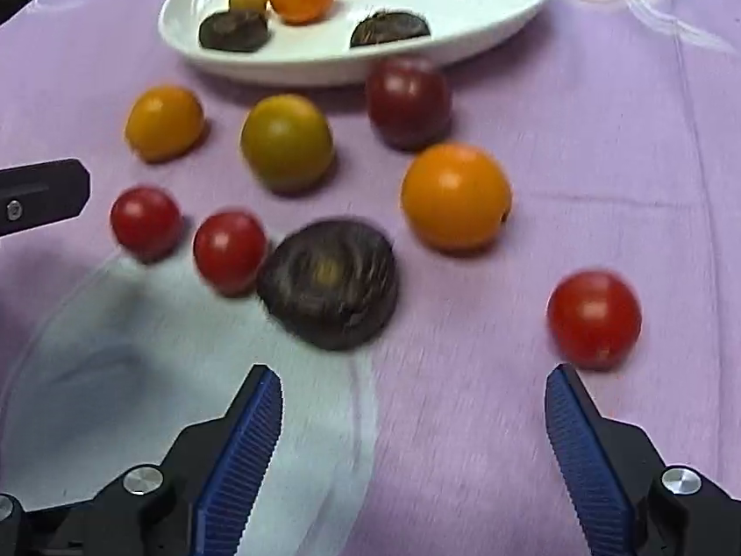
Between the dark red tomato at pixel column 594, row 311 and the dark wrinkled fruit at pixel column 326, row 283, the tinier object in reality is the dark red tomato.
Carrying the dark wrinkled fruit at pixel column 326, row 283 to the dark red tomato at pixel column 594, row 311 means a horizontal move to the right in the frame.
